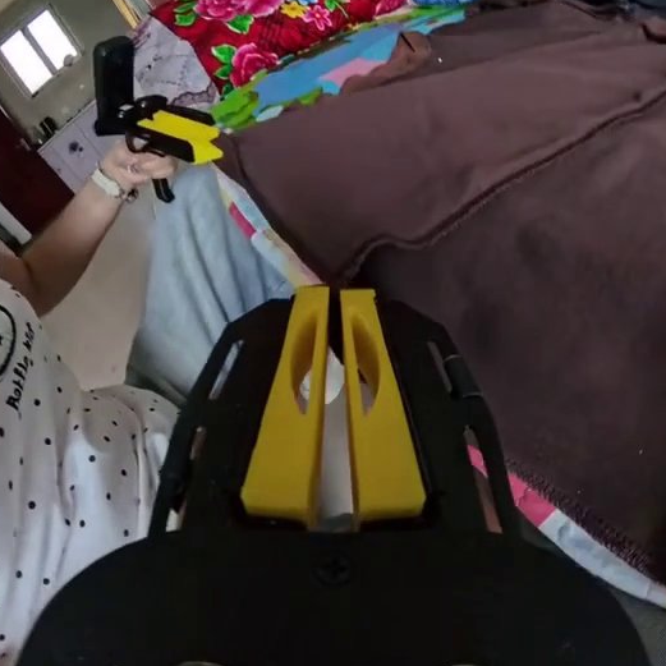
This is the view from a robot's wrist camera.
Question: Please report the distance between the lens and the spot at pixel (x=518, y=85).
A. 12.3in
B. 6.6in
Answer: A

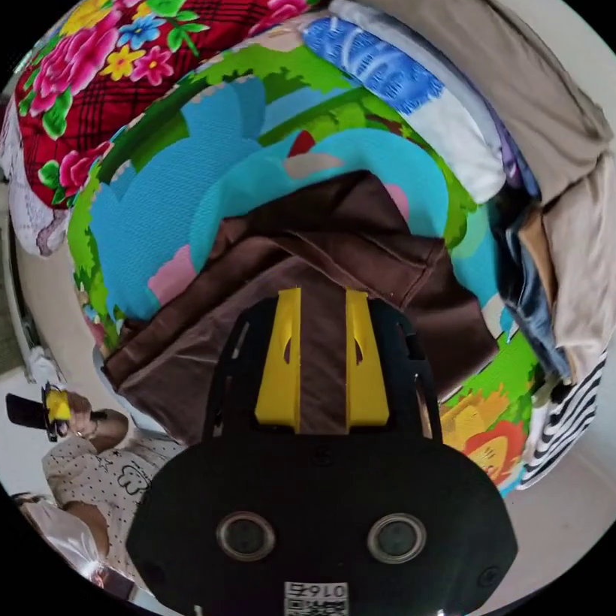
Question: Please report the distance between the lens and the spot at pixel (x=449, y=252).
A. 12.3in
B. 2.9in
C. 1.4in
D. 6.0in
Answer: A

